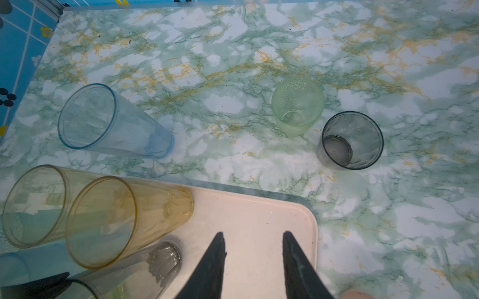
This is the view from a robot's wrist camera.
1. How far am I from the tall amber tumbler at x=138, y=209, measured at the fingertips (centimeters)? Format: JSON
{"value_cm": 13.2}
